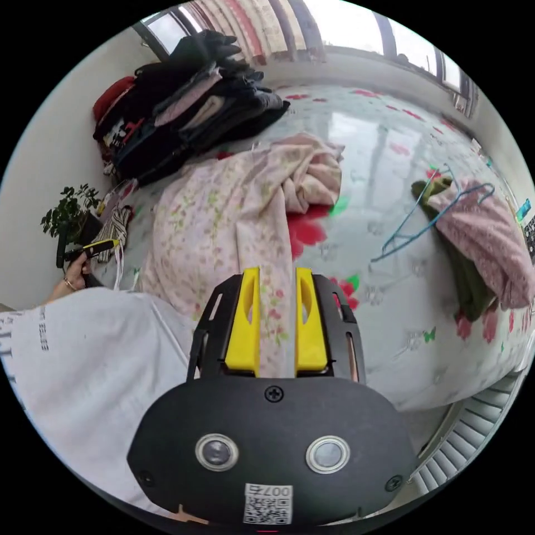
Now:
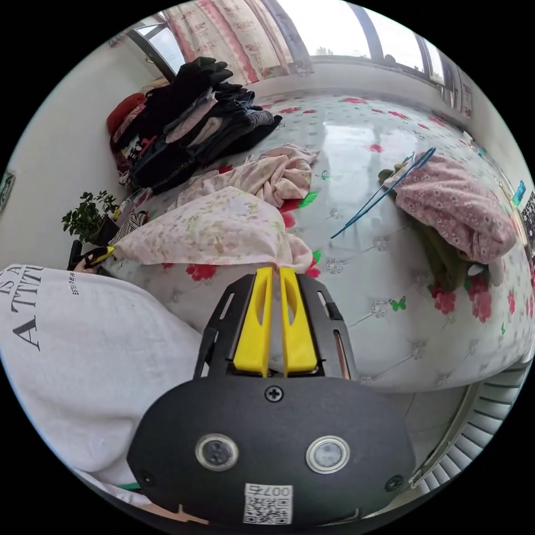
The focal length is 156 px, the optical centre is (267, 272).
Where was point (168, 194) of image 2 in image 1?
[156, 186]
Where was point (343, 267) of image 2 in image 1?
[382, 297]
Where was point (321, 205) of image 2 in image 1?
[356, 216]
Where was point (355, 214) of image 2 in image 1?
[394, 232]
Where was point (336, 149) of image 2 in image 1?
[359, 145]
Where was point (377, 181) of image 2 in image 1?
[410, 192]
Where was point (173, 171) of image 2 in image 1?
[162, 160]
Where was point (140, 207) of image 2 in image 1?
[125, 201]
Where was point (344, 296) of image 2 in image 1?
[383, 330]
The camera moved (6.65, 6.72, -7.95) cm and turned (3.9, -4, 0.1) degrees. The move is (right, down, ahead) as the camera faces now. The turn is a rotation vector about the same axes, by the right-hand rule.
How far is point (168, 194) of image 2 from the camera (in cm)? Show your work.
Match in image 1: (156, 186)
Lens distortion: too large to triangulate
Depth ~ 67.6 cm
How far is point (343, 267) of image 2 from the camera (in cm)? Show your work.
Match in image 1: (382, 297)
Lens distortion: too large to triangulate
Depth ~ 28.6 cm
